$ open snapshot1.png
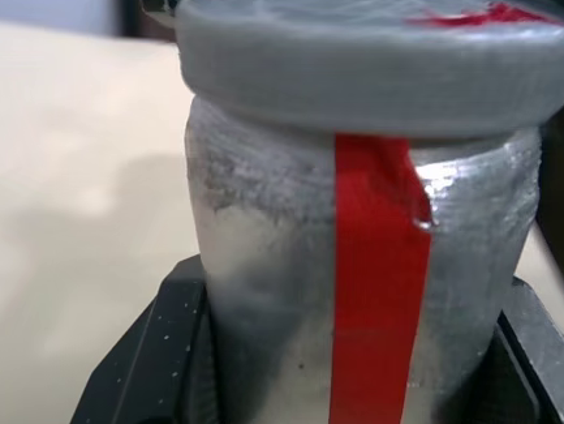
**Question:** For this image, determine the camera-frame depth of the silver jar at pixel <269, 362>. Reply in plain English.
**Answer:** That's 6.5 cm.

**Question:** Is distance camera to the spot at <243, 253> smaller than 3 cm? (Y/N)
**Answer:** N.

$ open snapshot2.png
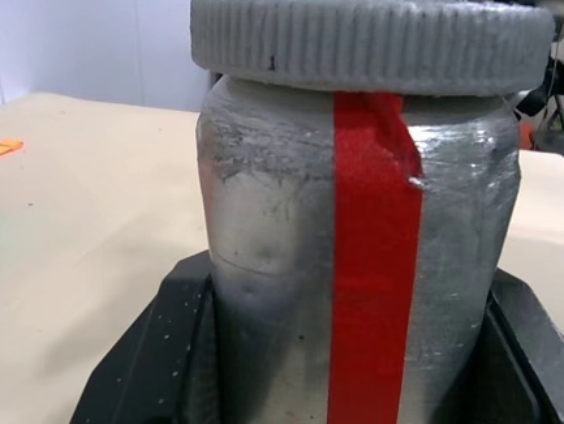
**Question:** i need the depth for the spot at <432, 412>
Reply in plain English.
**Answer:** Somewhere near 7.0 cm.

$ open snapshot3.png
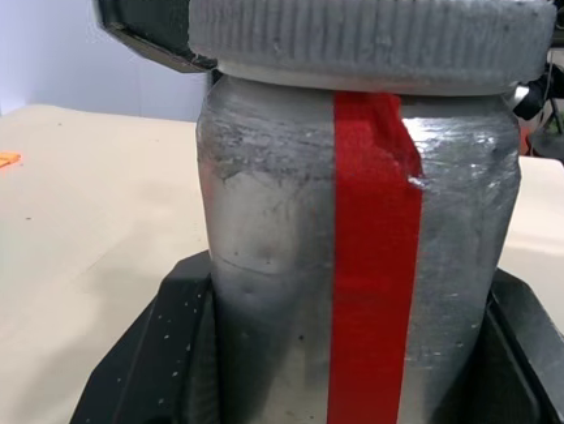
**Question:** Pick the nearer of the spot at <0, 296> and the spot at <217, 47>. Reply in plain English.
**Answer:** I'd say the spot at <217, 47>.

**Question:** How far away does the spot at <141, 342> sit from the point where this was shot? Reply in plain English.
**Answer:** I'd say 6.8 cm.

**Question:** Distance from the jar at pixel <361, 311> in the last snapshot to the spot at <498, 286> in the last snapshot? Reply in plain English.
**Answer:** It's about 2.6 cm.

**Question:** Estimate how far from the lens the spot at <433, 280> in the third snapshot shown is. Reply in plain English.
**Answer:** About 6.2 cm from the camera.

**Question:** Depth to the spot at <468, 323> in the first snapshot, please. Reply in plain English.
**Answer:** Roughly 6.1 cm.

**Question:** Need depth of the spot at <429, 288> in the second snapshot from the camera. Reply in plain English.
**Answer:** The spot at <429, 288> in the second snapshot sits about 6.2 cm away.

